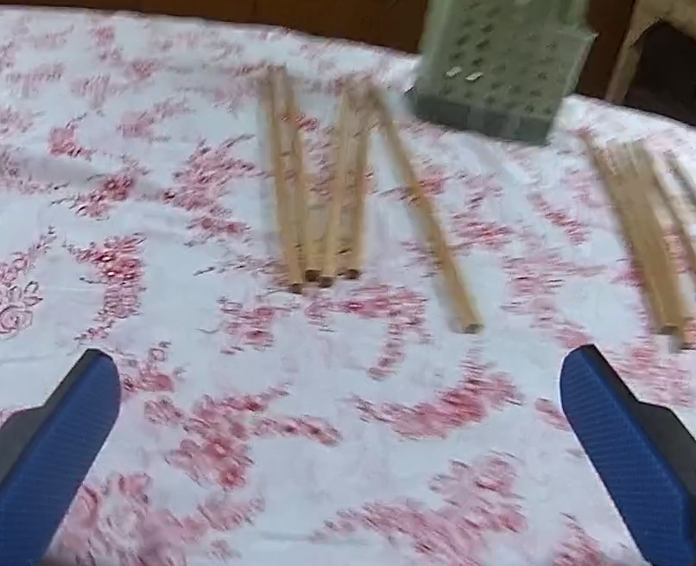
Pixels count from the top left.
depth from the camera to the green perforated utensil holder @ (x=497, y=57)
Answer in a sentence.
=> It's 14.4 inches away.
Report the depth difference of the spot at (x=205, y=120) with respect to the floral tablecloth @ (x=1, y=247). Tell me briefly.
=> Around 4.9 inches deeper.
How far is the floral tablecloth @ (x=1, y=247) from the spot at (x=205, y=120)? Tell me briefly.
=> Looks like 6.9 inches.
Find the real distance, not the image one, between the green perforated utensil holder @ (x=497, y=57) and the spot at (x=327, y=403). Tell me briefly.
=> Just about 11.7 inches.
